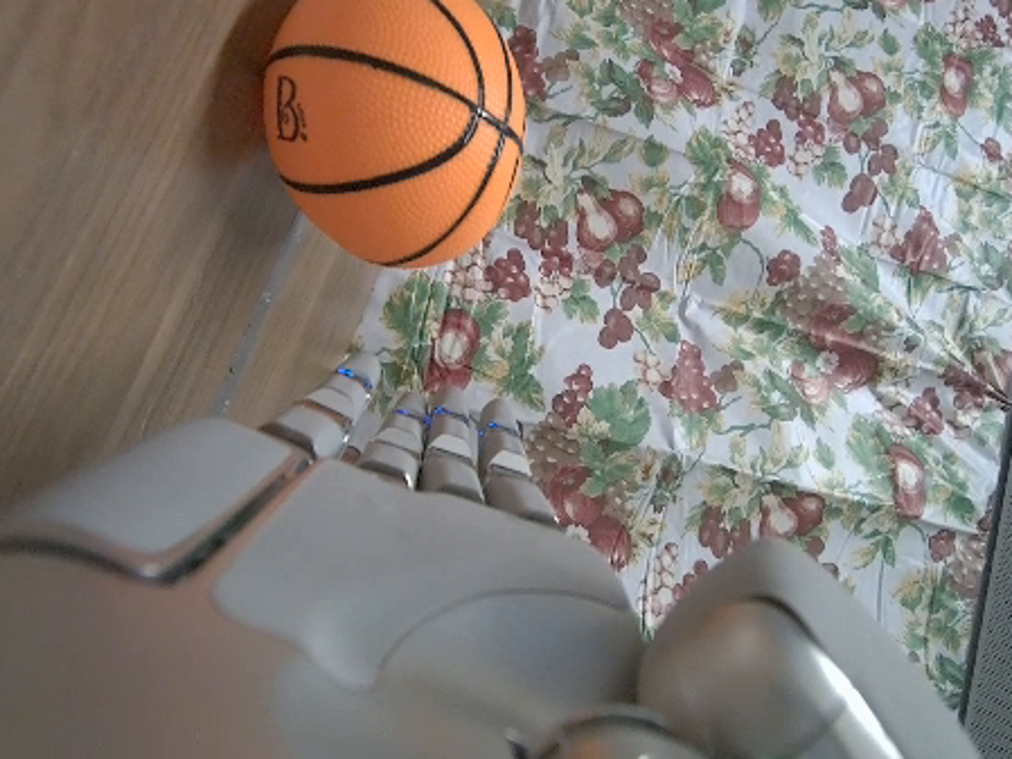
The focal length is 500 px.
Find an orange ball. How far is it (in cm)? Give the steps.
Pixel: (393, 77)
Edge pixels: (264, 115), (524, 115)
Apparent size = 524 - 264 = 260 px
Real size ≈ 10.0 cm
Depth = focal length × real size / apparent size = 500 × 10.0 / 260 = 19.2 cm
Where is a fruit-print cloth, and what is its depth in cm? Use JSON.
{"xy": [733, 298], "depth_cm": 64.8}
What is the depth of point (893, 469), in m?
0.645
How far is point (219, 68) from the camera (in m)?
0.179
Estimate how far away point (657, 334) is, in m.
0.629
